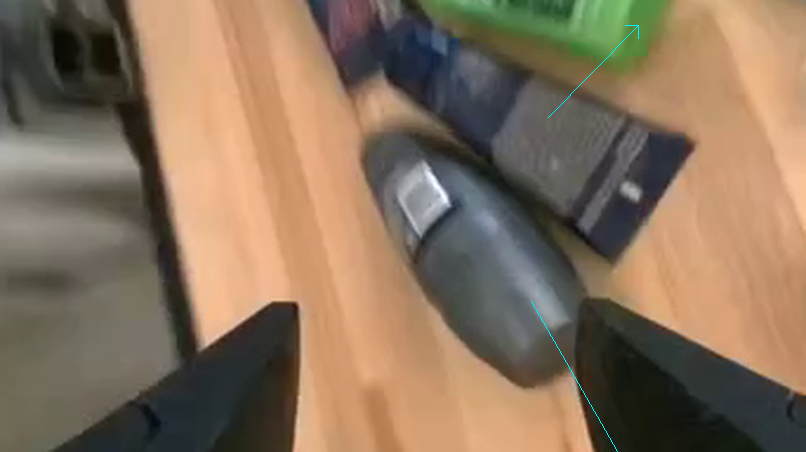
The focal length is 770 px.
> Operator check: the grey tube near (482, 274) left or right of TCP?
Right.
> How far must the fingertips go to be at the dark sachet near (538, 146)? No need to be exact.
148 mm.
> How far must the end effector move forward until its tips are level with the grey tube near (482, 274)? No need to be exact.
118 mm.
